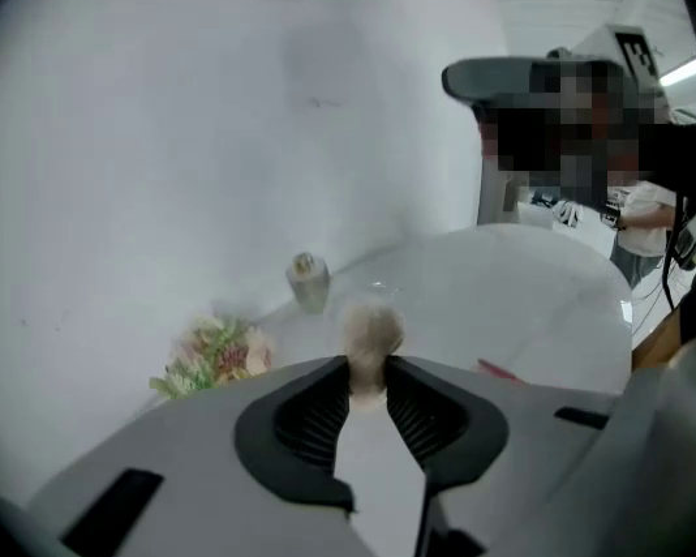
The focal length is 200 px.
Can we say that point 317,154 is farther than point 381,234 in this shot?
No

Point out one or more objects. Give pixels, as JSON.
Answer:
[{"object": "brush", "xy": [372, 335]}]

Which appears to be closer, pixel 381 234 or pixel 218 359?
pixel 218 359

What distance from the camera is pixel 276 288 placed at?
33.8 centimetres

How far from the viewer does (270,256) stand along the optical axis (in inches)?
12.14

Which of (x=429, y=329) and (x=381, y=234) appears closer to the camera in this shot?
(x=429, y=329)

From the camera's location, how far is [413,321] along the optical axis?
0.29 meters

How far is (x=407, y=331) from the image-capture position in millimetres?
274

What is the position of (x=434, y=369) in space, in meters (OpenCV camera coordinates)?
(0.042, 0.046, 0.087)

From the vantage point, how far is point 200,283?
25.1 cm

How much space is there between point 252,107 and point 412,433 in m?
0.37

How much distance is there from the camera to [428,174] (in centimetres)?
50.8

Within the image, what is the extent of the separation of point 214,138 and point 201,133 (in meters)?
0.02

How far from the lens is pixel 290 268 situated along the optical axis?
0.32 m

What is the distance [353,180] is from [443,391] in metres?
0.37

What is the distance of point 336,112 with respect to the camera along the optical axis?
27.4cm

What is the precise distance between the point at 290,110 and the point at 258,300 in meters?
0.31

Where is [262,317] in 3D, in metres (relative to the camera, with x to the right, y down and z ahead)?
(-0.152, 0.071, 0.338)
